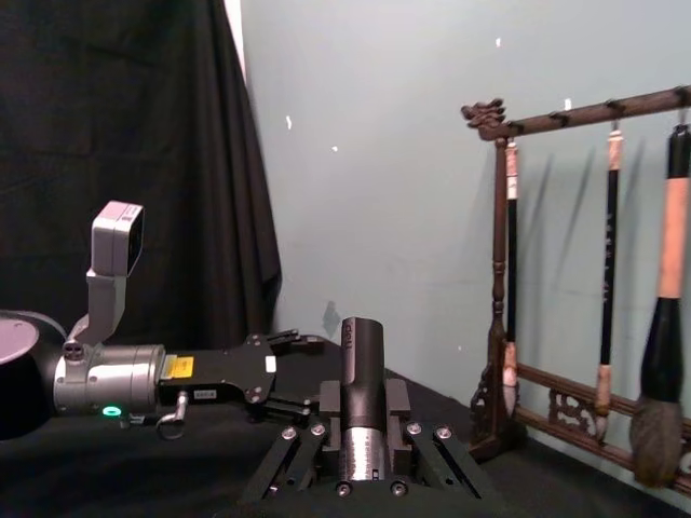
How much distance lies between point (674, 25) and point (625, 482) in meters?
0.398

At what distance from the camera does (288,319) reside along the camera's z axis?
1014mm

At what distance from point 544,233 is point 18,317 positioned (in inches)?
19.31

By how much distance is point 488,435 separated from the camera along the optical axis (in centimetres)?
43.2

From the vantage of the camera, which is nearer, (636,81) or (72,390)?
(72,390)

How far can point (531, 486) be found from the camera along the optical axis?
39.2cm

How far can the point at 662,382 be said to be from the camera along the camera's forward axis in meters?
0.291

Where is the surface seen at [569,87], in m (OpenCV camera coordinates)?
(0.220, -0.167, 0.409)

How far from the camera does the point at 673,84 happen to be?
0.341 metres

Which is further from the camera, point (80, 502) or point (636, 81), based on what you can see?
point (80, 502)

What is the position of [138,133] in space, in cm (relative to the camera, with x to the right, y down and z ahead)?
(-43.3, -26.8, 89.5)

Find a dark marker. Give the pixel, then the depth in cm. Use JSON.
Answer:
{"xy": [362, 357], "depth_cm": 16.0}

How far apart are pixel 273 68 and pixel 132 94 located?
303 millimetres

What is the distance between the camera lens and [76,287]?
85.0 centimetres

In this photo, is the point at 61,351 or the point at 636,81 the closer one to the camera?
the point at 61,351

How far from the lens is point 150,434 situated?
1.645 ft

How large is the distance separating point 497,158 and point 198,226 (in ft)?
2.488

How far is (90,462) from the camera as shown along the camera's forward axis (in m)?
0.451
